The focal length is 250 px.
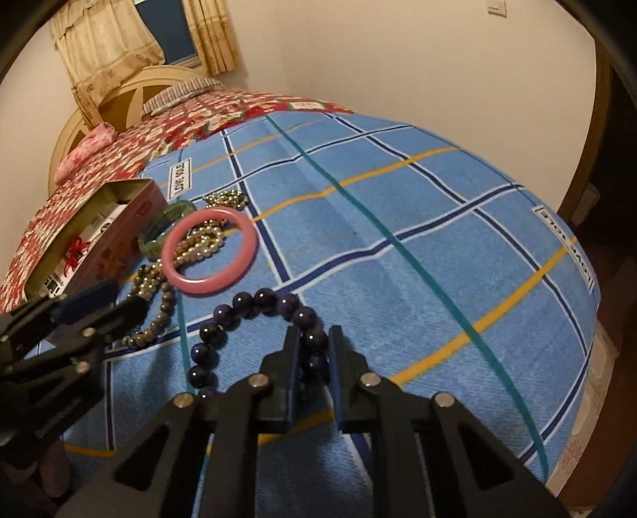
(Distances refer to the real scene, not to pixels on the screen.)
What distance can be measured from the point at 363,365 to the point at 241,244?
0.13 metres

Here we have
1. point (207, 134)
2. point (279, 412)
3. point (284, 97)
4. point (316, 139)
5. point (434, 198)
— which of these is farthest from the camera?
point (284, 97)

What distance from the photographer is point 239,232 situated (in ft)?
0.64

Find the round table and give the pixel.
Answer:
[418,259]

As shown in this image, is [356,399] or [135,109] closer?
[356,399]

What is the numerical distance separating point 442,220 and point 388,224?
4.2cm

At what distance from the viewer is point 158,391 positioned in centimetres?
11.8

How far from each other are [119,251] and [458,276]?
0.28 meters

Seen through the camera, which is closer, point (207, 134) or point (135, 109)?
point (207, 134)

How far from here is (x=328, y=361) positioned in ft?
0.37

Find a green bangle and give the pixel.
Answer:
(165, 223)

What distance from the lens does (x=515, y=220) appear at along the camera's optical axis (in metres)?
0.14

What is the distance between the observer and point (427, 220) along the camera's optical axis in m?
0.16

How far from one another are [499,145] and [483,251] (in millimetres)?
1061

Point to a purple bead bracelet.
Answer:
(247, 303)

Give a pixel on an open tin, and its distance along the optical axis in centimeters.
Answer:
[120,235], 17.8 centimeters

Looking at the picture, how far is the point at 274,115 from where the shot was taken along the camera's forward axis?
1.105 ft

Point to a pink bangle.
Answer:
(211, 249)

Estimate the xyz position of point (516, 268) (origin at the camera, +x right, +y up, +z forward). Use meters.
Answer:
(0.136, 0.003, 0.119)

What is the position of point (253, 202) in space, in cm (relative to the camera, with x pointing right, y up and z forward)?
(-5.2, 6.4, 21.4)

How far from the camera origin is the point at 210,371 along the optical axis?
0.12 m

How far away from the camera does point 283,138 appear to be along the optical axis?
28.4cm
